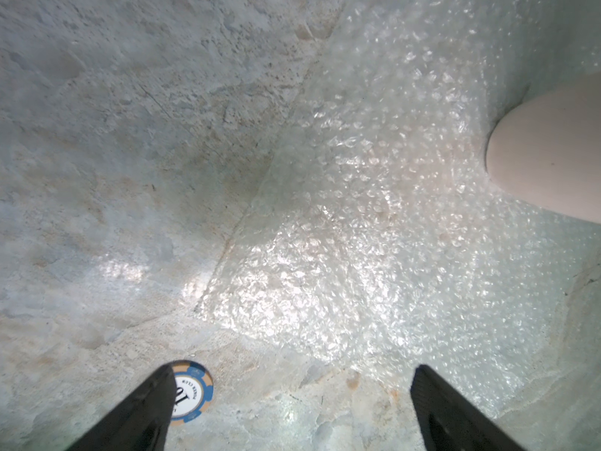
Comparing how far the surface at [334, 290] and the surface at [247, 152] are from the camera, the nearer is the surface at [247, 152].
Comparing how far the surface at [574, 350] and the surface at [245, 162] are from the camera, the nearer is the surface at [245, 162].
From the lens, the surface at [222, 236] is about 14.0 centimetres away.
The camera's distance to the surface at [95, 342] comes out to 13.2 centimetres.
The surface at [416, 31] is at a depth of 14.8 centimetres.
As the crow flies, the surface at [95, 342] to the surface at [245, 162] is 12.2 centimetres.
